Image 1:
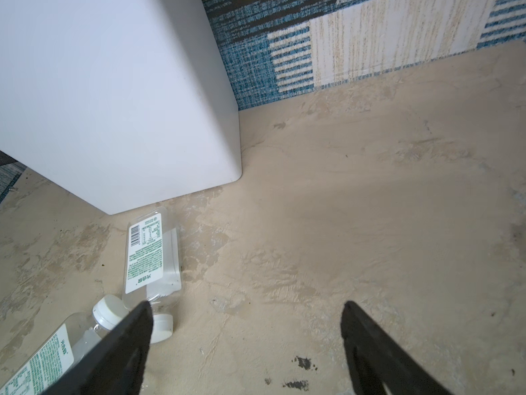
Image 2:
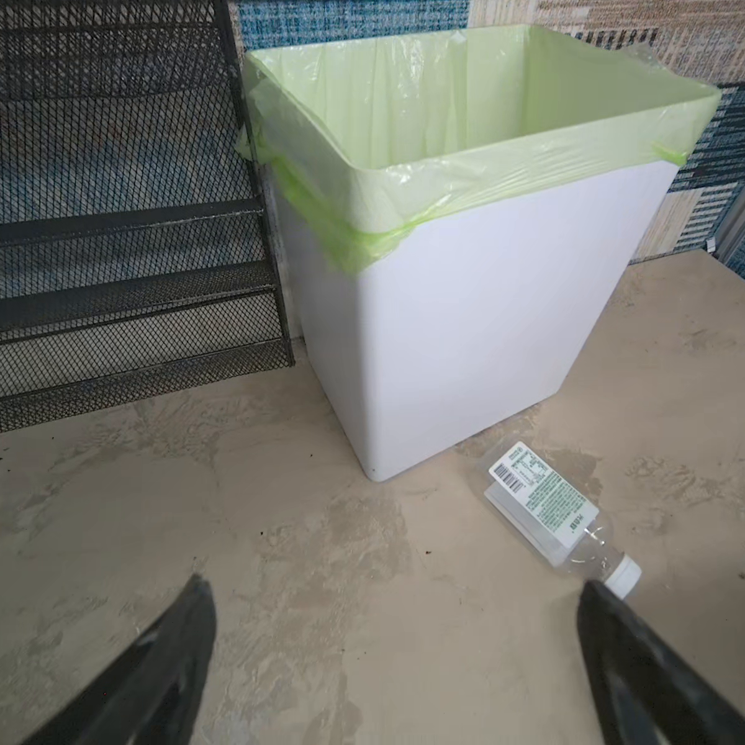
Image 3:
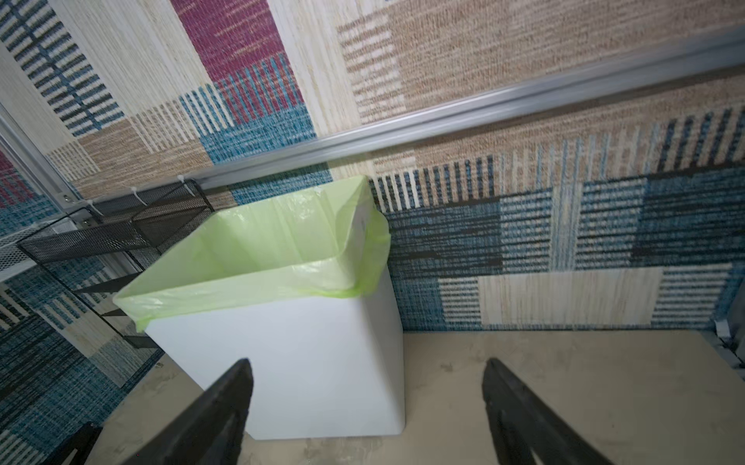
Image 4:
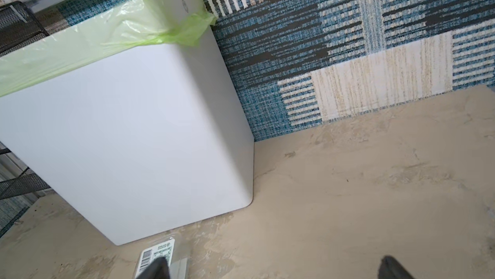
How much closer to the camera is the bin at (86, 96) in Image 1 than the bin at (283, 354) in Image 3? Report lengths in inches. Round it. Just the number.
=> 3
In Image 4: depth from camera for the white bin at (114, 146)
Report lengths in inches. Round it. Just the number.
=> 14
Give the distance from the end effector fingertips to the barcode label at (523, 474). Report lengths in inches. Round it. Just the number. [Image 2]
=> 13
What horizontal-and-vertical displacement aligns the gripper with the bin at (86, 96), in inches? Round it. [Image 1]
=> 6 to the left; 3 up
